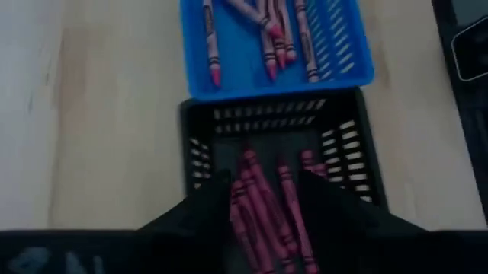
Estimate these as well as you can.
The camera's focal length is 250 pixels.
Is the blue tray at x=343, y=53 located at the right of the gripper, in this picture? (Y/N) Y
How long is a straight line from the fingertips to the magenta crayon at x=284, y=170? 3 in
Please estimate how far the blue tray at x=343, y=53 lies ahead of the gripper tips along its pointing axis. 3 in
